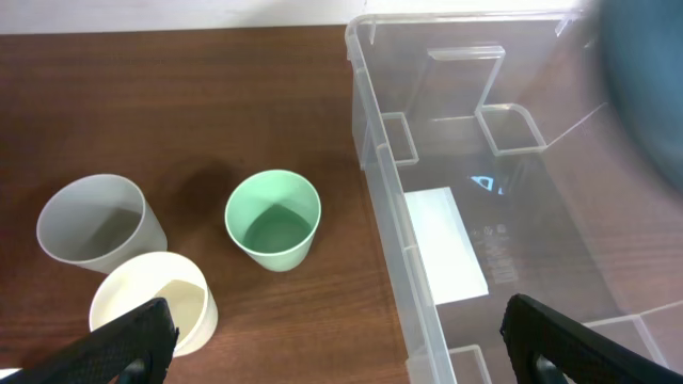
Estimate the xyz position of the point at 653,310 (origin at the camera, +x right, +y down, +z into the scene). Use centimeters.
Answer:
(32.1, 12.2, 35.4)

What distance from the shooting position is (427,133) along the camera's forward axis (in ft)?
1.448

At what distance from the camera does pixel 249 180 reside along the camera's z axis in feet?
0.961

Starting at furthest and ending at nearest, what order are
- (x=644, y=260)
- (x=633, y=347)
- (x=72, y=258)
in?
1. (x=644, y=260)
2. (x=633, y=347)
3. (x=72, y=258)

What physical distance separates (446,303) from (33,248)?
1.350ft

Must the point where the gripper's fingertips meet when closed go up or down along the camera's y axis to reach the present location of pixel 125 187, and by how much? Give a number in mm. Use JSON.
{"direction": "up", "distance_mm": 39}

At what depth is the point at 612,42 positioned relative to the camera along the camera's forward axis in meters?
0.344

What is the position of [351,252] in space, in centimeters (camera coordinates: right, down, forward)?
(1.0, 6.2, 36.1)

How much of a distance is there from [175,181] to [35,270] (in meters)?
0.149

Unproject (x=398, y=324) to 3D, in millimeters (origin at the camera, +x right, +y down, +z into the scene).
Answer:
(54, 126, 330)

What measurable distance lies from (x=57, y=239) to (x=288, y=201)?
0.189 m

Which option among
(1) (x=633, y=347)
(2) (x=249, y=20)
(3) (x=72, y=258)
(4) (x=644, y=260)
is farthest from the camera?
(2) (x=249, y=20)

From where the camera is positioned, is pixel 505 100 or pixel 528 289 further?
pixel 505 100

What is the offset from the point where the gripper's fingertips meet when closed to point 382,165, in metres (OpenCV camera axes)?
(0.030, -0.054, 0.160)

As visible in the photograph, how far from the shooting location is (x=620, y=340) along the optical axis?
0.337 metres

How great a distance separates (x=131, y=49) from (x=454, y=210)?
0.484 meters

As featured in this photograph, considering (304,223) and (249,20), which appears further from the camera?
(249,20)

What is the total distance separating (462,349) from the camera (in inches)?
12.71

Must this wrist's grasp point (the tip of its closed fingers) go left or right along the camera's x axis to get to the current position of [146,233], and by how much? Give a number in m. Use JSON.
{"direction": "left", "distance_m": 0.159}

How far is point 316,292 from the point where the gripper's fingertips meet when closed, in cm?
25.3

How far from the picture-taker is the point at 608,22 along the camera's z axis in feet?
1.134

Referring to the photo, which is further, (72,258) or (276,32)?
(276,32)

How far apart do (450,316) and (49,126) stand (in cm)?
50.2

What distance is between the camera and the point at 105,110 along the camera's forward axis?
16.78 inches

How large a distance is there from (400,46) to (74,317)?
403mm

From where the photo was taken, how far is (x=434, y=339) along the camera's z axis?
0.188 m

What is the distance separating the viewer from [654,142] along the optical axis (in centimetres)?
31.8
